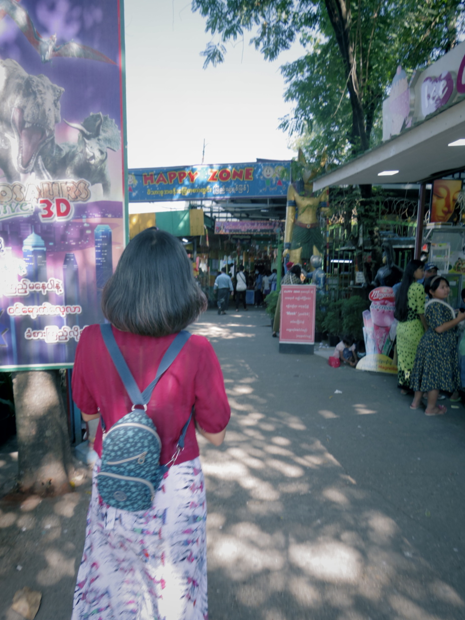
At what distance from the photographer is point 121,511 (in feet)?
5.12

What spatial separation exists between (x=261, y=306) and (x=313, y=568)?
16010 millimetres

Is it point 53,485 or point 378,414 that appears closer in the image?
point 53,485

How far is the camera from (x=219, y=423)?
1.63 metres

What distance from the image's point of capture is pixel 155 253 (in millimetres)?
1513

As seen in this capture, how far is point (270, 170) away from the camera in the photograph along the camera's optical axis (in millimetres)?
14073

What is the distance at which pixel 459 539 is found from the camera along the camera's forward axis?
114 inches

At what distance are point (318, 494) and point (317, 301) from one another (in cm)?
702

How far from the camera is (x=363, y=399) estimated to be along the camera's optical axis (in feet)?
19.0

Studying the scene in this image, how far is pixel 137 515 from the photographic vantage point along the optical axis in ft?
5.07

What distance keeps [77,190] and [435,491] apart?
141 inches

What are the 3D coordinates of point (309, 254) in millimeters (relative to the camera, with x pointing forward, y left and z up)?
(10846, -1928, 1402)

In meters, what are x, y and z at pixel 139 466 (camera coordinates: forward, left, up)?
(1.37, 0.30, -0.50)

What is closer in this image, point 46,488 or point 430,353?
point 46,488

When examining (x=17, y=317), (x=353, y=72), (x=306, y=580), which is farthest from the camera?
(x=353, y=72)

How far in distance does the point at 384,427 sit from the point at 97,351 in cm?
405

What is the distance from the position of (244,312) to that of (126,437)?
49.8 ft

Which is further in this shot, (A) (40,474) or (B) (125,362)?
(A) (40,474)

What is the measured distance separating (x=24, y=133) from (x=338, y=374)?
5.73 m

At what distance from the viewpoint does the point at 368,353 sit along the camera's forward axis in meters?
7.34

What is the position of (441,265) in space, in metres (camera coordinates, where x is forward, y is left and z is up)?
(6.57, -3.17, 0.68)

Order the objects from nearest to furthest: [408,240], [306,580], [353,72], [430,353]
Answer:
1. [306,580]
2. [430,353]
3. [353,72]
4. [408,240]

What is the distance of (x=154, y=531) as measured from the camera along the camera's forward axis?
156 cm
